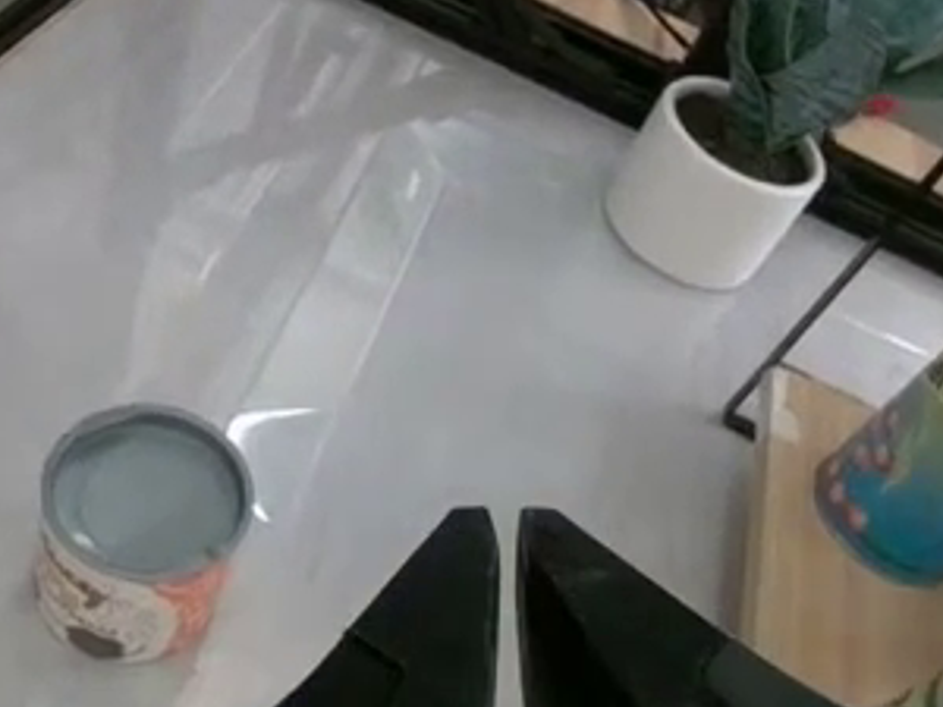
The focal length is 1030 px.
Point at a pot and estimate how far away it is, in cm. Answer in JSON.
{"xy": [718, 177], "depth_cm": 52.0}
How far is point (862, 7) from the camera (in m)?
0.479
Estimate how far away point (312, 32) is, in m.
0.611
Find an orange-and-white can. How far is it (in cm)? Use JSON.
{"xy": [149, 529], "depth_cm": 31.0}
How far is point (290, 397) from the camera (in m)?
0.429
